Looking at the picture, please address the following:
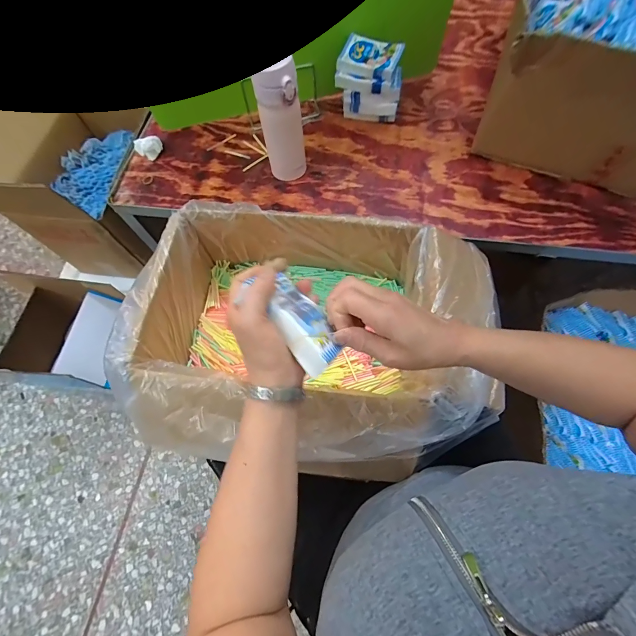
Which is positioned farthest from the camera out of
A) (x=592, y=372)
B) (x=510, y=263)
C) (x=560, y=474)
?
(x=510, y=263)

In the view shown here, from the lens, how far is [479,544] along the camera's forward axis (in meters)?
0.213

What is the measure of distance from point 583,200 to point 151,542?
136.6cm

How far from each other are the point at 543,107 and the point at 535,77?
5.3 centimetres

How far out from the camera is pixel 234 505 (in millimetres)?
272

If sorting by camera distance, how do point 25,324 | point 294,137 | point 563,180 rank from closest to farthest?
point 294,137 → point 563,180 → point 25,324

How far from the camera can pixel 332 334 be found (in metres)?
0.303

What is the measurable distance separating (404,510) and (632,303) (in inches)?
33.43

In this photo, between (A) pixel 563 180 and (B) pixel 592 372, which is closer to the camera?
(B) pixel 592 372

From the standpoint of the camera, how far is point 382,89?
0.611m

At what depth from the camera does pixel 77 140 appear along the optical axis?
93.0 centimetres

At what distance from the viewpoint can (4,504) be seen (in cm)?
101.7

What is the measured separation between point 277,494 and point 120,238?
79.0cm

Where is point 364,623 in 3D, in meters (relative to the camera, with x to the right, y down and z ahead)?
(0.028, 0.183, 0.194)

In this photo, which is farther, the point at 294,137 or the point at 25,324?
the point at 25,324

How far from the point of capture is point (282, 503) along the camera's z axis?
28.5 cm

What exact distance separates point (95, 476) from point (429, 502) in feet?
3.871

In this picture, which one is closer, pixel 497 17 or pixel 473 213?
pixel 473 213

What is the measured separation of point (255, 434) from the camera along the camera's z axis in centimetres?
28.4

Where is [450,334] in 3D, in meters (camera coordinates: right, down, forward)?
(0.121, 0.015, 0.296)

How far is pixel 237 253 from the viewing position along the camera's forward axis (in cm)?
61.3

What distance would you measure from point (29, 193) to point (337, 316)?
75.2 centimetres

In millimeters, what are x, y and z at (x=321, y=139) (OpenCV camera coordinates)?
(7, -372, 673)
